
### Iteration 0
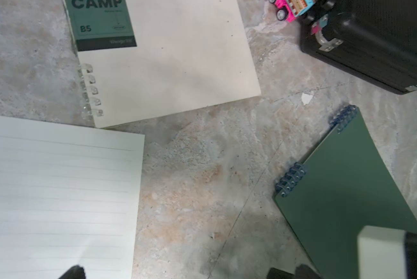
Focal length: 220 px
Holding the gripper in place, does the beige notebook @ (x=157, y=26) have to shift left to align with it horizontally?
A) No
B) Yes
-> A
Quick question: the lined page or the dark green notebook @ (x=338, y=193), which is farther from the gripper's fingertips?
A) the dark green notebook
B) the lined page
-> A
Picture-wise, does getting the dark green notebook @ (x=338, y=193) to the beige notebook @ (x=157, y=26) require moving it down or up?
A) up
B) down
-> A

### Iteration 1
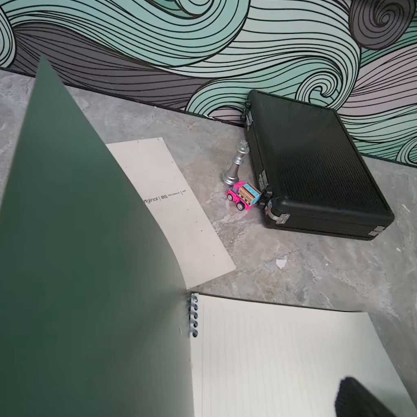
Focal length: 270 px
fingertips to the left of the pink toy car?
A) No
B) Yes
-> B
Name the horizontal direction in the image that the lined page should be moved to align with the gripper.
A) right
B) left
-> B
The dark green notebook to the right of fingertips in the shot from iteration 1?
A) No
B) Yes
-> A
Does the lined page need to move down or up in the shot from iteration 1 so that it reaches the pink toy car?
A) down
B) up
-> B
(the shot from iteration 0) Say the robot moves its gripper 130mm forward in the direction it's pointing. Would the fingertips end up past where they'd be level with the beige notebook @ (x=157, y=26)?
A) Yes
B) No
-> B
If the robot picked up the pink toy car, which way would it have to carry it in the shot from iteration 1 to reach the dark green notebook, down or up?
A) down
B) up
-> A
